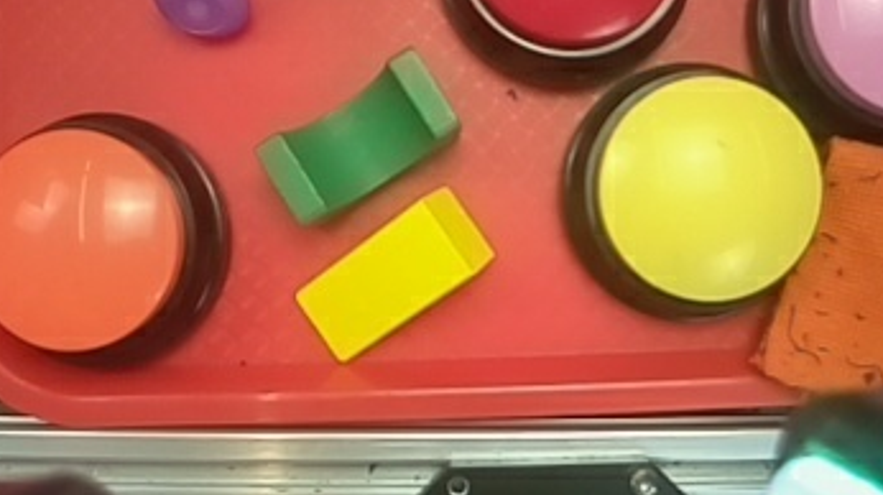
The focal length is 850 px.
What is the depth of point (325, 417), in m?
0.28
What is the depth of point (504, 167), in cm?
29.2
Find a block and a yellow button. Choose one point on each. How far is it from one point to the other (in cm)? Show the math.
Block: pixel (391, 271), depth ≈ 27.5 cm
Yellow button: pixel (710, 190), depth ≈ 25.6 cm
Difference across the image ≈ 10.2 cm
Depth difference = 27.5 - 25.6 = 1.9 cm
Total distance = √(difference across the image² + depth difference²) = √(10.2² + 1.9²) = 10.4 cm
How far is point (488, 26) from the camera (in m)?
0.27
